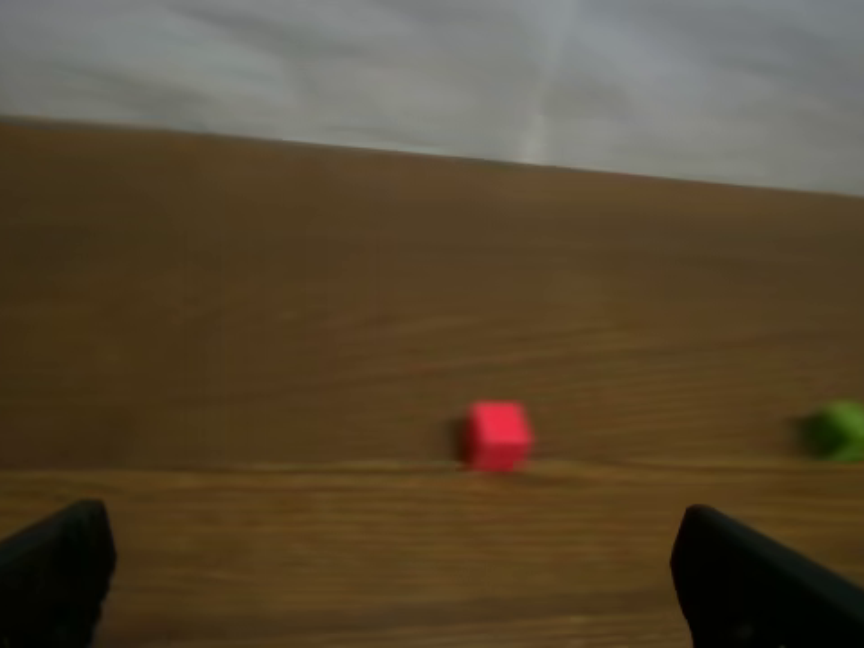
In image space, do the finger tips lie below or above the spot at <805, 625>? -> Above.
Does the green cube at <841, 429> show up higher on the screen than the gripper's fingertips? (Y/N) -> Y.
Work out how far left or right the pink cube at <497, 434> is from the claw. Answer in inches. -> right by 1.9
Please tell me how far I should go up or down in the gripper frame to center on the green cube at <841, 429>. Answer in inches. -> down by 5.5
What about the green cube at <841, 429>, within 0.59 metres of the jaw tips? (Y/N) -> Y.
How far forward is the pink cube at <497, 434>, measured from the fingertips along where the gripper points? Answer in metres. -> 0.181
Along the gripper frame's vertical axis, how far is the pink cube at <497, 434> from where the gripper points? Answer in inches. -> down by 4.5
